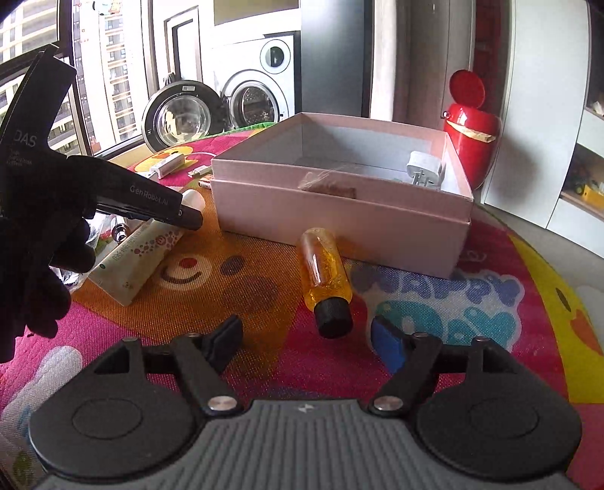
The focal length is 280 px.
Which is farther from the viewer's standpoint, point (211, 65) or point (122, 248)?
point (211, 65)

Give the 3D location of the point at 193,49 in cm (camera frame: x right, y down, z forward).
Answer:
(-75.4, -136.7, 139.7)

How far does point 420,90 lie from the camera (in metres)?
1.08

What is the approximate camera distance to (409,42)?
945mm

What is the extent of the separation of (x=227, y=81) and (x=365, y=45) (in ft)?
2.72

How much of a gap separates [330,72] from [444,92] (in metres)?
0.53

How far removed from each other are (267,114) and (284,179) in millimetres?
1409

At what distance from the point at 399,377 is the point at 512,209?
5.553 ft

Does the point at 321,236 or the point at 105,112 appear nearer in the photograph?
the point at 321,236

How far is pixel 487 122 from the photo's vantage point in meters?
0.83

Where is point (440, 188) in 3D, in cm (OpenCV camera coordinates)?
(15.6, -7.7, 29.5)

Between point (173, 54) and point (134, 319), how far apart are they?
2171 mm

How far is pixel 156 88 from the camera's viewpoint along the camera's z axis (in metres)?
1.73

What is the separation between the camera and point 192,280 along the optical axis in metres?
0.20

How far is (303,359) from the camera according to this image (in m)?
0.15

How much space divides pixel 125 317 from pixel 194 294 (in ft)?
0.18

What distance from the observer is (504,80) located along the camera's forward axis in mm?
1006

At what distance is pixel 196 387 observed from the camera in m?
0.06

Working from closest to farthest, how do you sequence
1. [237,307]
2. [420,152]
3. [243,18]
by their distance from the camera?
[237,307] < [420,152] < [243,18]

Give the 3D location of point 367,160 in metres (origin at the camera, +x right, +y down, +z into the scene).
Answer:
(0.080, -0.124, 0.349)

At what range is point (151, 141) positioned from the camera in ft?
4.41

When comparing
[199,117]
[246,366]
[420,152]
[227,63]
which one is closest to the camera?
[246,366]

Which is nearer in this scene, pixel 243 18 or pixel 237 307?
pixel 237 307
